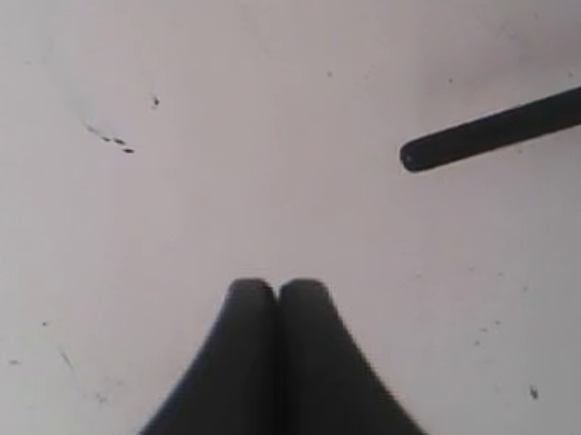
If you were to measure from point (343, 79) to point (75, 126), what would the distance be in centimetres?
7.4

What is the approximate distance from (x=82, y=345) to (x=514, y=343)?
0.419 feet

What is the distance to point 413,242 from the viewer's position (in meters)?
0.251

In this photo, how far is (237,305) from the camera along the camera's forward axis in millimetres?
109

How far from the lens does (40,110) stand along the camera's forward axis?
8.90 inches

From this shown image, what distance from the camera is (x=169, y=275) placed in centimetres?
24.8

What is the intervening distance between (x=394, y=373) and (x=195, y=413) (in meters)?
0.187

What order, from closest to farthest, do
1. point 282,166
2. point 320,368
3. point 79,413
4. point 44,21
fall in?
point 320,368, point 44,21, point 282,166, point 79,413

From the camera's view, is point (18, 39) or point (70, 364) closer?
point (18, 39)

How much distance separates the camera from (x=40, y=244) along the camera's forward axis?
0.789 ft

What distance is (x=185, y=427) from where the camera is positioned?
0.083 m

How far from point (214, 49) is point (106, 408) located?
0.112 metres

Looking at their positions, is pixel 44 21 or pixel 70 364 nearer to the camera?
pixel 44 21

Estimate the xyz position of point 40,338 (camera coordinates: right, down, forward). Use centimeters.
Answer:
(-7.2, 3.4, 25.1)

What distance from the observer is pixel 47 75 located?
22.3 centimetres

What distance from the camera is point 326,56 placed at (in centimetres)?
22.8

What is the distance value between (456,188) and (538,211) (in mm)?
25

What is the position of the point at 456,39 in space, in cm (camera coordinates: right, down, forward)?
(4.5, -4.8, 22.9)

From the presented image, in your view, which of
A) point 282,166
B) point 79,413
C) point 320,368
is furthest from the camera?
point 79,413

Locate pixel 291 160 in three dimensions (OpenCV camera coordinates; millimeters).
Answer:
(0, -16, 238)

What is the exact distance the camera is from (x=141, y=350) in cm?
25.6

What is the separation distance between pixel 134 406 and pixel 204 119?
0.090 m

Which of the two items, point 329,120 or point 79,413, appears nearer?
point 329,120
